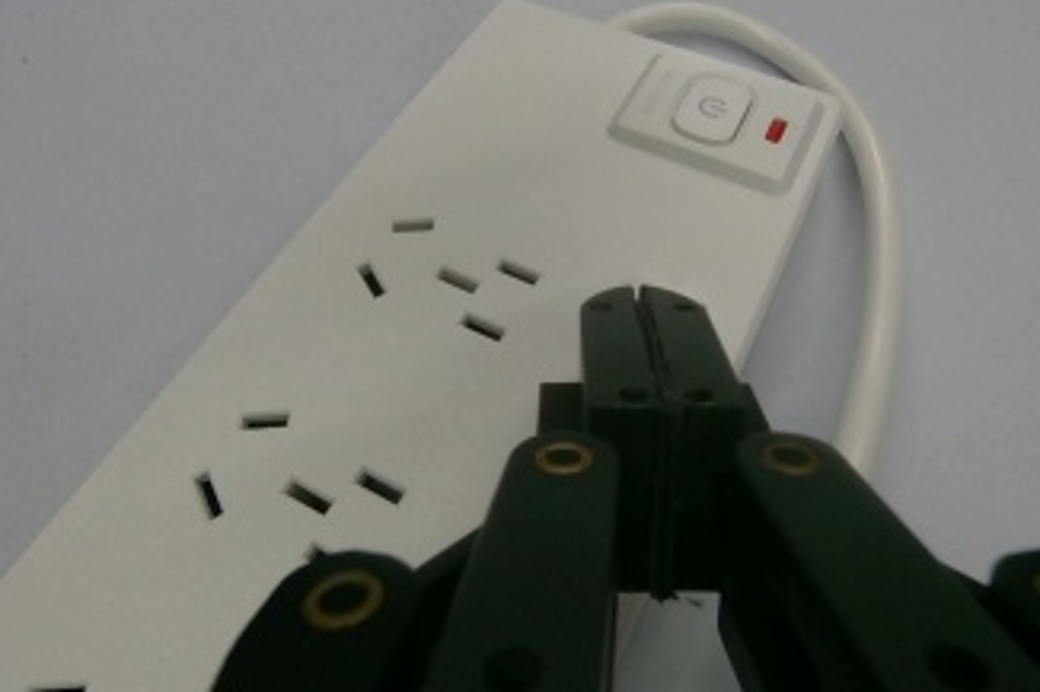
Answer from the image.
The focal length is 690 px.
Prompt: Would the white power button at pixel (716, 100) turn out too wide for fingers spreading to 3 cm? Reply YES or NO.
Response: NO

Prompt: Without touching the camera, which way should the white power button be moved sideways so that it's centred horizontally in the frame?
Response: left

